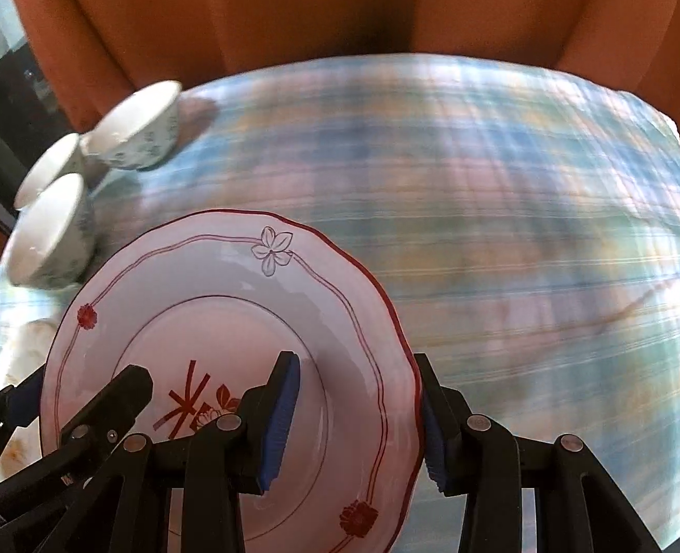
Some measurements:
Query: What is the distance between the camera and the point at (204,364)? I need it in cm.
Result: roughly 12.7 centimeters
Query: between the point at (455,155) and the point at (347,335) which is further from camera
Result: the point at (455,155)
Query: distance from camera to the point at (285,278)? I need it in cm.
Result: roughly 12.5 centimeters
Query: Looking at this photo, what's the depth of the point at (288,292)? I need it in cm.
Result: roughly 12.5 centimeters
Query: How far is the point at (503,221) from me, looking through this camera? I need it in cm.
Result: roughly 22.6 centimeters
Query: Report the depth value at the point at (317,63). I need it in cm.
Result: roughly 34.9 centimeters
Query: Please estimate how far the point at (204,364) lies from the point at (288,292). I need it in cm.
Result: roughly 5.0 centimeters
